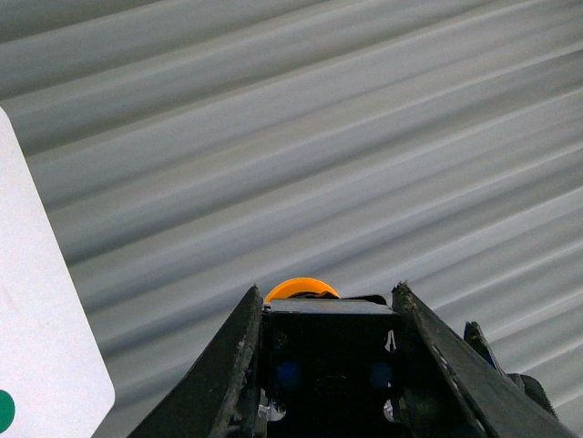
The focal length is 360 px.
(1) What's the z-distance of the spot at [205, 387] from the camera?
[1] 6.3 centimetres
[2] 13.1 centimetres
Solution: [1] 6.3 centimetres
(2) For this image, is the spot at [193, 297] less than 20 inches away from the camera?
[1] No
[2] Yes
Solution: [1] No
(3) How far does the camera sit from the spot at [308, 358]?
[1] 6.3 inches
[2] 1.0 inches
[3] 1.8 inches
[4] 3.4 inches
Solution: [4] 3.4 inches
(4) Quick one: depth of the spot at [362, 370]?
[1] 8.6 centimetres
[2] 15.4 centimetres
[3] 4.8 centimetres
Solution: [1] 8.6 centimetres
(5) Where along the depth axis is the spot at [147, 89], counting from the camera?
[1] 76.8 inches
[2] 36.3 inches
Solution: [2] 36.3 inches
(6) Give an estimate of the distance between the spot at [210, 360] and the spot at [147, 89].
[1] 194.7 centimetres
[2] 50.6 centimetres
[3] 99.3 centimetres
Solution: [3] 99.3 centimetres
